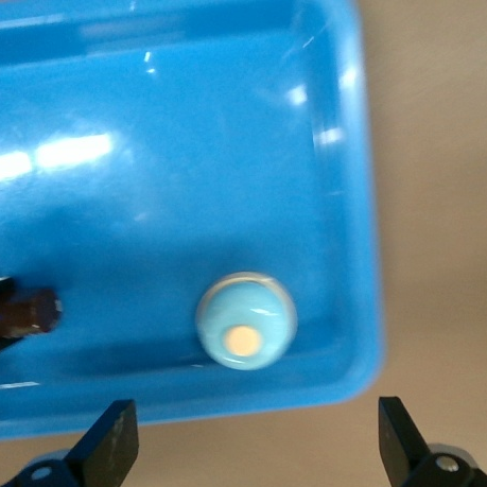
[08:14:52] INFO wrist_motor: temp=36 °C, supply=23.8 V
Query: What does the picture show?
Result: A blue tray on a tan surface holds a round light-blue object with a pale yellow spot and a dark brown object at the left edge, with black gripper fingers at the bottom.
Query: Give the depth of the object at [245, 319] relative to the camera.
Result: About 250 millimetres.
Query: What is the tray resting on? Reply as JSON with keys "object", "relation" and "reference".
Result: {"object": "tray", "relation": "on", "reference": "tan surface"}
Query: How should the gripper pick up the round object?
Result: Grip gently by its sides.
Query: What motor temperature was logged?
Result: The logged motor temperature was 36 °C.
